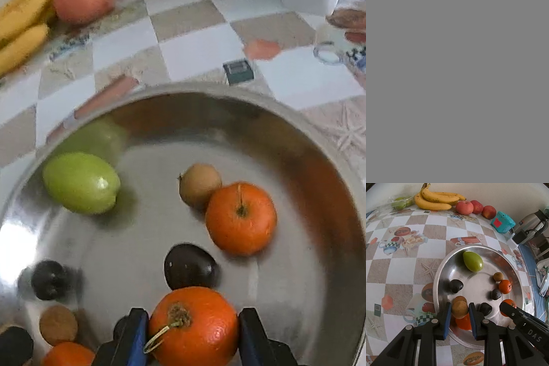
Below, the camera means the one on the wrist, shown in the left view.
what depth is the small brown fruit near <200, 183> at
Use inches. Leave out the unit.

6.5

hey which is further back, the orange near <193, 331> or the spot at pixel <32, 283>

spot at pixel <32, 283>

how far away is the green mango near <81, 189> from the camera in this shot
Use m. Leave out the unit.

0.180

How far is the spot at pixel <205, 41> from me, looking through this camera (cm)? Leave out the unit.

25.4

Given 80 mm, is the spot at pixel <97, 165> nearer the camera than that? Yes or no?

No.

